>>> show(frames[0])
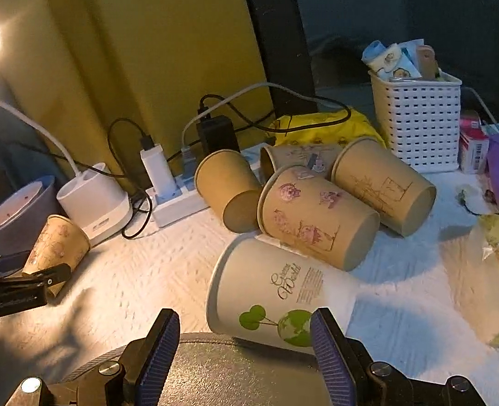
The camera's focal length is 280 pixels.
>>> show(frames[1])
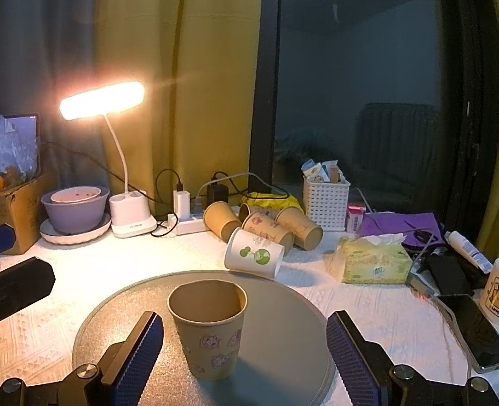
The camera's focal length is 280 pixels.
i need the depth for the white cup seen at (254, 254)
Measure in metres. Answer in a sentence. I'd say 0.429 m.
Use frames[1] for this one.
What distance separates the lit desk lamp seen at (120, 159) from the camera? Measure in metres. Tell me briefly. 0.592 m, roughly.
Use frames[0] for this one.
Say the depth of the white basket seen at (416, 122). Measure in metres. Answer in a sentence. That's 0.268 m.
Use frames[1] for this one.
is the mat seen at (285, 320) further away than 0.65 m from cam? Nope
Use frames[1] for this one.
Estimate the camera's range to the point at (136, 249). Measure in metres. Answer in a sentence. The depth is 0.521 m.
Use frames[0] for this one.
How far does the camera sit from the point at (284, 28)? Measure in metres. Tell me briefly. 0.337 m, roughly.
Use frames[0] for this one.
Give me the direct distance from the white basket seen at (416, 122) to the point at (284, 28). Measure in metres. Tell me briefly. About 0.212 m apart.
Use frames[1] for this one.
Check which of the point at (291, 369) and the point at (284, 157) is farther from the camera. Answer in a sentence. The point at (284, 157) is deeper.
